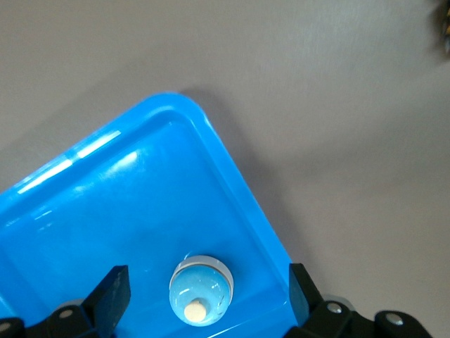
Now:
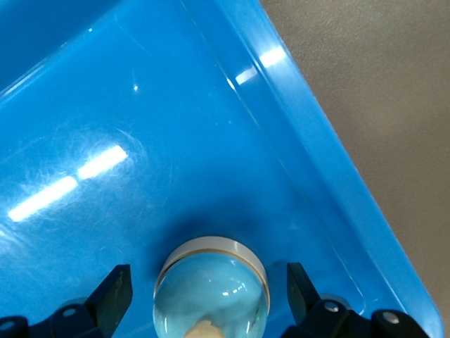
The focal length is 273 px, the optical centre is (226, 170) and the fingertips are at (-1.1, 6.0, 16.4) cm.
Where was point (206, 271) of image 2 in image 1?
[198, 275]
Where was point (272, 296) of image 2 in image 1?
[235, 290]
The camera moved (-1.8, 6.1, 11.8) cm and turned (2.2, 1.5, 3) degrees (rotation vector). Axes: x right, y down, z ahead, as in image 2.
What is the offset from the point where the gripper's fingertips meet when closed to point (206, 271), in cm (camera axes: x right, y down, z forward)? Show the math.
Same point in image 1: (198, 275)
Lens distortion: small, but the shift is too small to rely on once the turn is undone
Depth by eye ≈ 13.5 cm
Right of the camera = (x - centre x) * depth / focal length = (206 - 226) * 13.5 / 273 = -1.0 cm
Down from the camera = (y - centre y) * depth / focal length = (271 - 170) * 13.5 / 273 = 5.0 cm
Offset = (right, down, depth) - fingertips = (-1.0, 5.0, 13.5) - (-1.1, 6.0, 16.4) = (0.1, -1.0, -2.9) cm
Between the fingers? maybe
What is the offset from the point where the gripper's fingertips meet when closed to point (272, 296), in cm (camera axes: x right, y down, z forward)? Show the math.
Same point in image 1: (235, 290)
Lens distortion: small
Without the rotation = (235, 290) rotated by (-2.2, -1.5, -3) degrees = (235, 302)
Parallax in x = 235 - 272 = -37 px
Pixels from centre = 235 - 226 = 9 px
Depth = (focal length * move right - pixels from centre * move ahead) / parallax = (273 * (-1.8) - 9 * 11.8) / (-37) = (-491.4 - 106.2) / (-37) = -597.6 / (-37) = 16.2 cm
Right of the camera = (x - centre x) * depth / focal length = (272 - 226) * 16.2 / 273 = 2.7 cm
Down from the camera = (y - centre y) * depth / focal length = (296 - 170) * 16.2 / 273 = 7.5 cm
Offset = (right, down, depth) - fingertips = (2.7, 7.5, 16.2) - (-1.1, 6.0, 16.4) = (3.8, 1.5, -0.2) cm
Between the fingers? maybe
